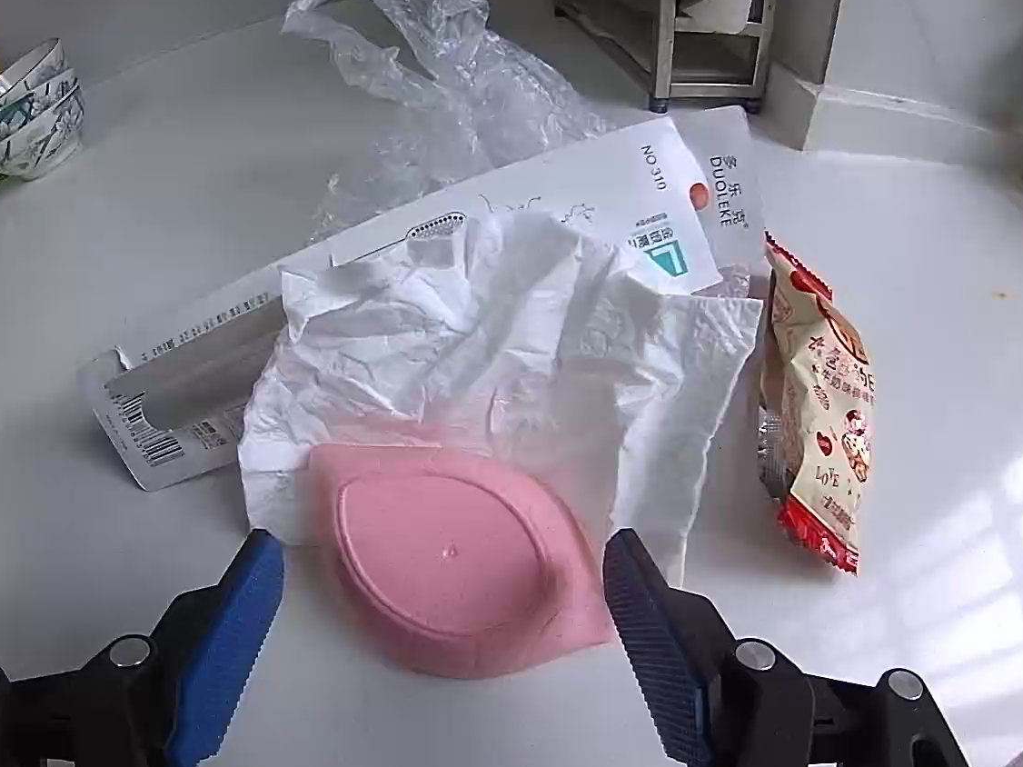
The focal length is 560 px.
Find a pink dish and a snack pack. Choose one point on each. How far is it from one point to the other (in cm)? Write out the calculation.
Pink dish: pixel (454, 564), depth ~ 13.3 cm
Snack pack: pixel (818, 410), depth ~ 13.6 cm
Gap across the image ~ 11.2 cm
Depth gap = 13.6 - 13.3 = 0.3 cm
Straight-line distance = sqrt(gap across the image**2 + depth gap**2) = sqrt(11.2**2 + 0.3**2) = 11.2 cm
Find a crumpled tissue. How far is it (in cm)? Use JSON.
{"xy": [486, 355], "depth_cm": 14.5}
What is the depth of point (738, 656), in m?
0.069
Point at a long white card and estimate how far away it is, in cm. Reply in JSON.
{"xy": [586, 192], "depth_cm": 14.4}
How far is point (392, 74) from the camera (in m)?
0.180
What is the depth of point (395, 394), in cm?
15.4
